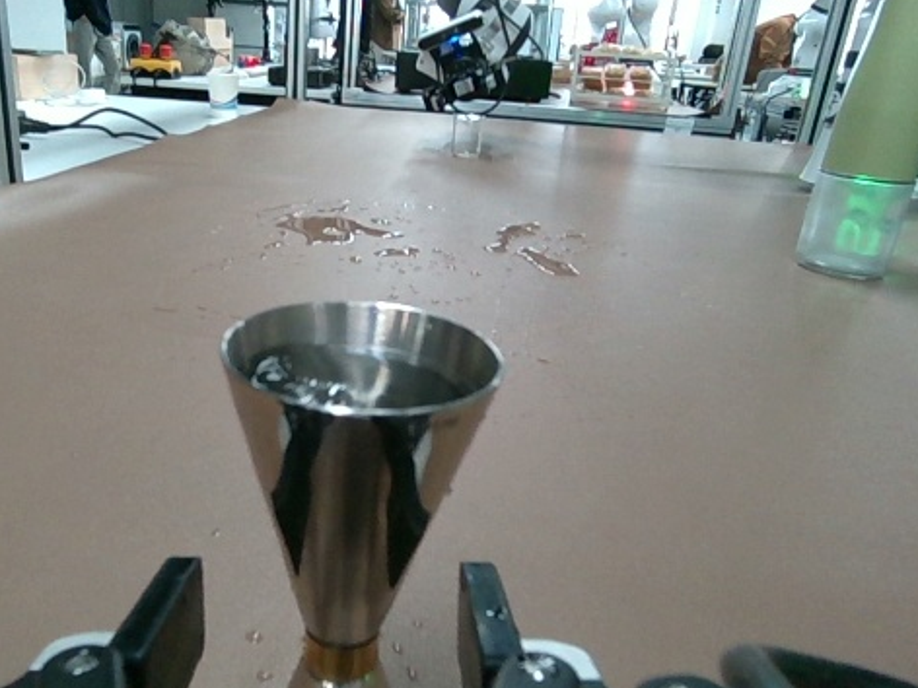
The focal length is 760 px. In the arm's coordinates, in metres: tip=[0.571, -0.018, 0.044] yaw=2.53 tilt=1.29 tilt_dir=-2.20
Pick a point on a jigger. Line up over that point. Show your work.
Jigger: pixel (372, 444)
Going straight down, the gripper lands at: (328, 621)
Error right in the image ≈ 0.007 m
Error up in the image ≈ -0.031 m (measured parallel to the ground, though from here the point appears above the landing spot)
Image right, in the arm's axes = (cos(yaw), sin(yaw)) = (cos(2.53), sin(2.53)) = (-0.819, 0.574)
Image up, in the arm's axes = (-sin(yaw), cos(yaw)) = (-0.574, -0.819)
Move = error right × image right + error up × image up = 0.007 × (-0.819, 0.574) + (-0.031) × (-0.574, -0.819) = (0.012, 0.029) m
Goal = tip + move = (0.571, -0.018) + (0.012, 0.029) = (0.583, 0.011) m
Length of the move = √(0.012² + 0.029²) = 0.031 m
Lined up already (within 0.02 m)? 0.031 ≥ 0.02, so no
